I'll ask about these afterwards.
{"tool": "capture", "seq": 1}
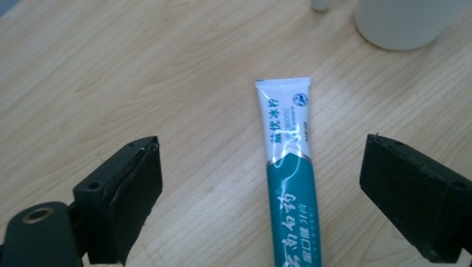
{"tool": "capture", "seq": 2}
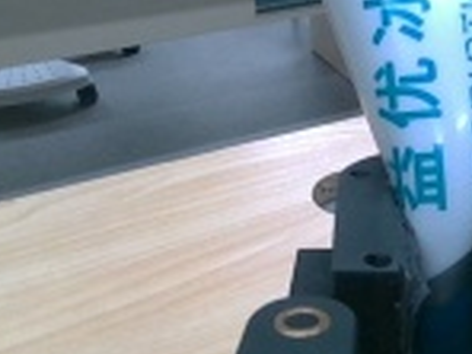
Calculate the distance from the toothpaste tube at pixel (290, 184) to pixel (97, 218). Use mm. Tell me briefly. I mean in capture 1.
Around 135mm, point to point.

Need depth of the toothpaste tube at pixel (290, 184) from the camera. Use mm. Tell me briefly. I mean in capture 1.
The toothpaste tube at pixel (290, 184) sits about 174mm away.

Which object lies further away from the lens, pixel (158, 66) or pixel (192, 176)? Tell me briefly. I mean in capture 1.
The farther one is pixel (158, 66).

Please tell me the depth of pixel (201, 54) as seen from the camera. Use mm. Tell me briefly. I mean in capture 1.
Somewhere near 243mm.

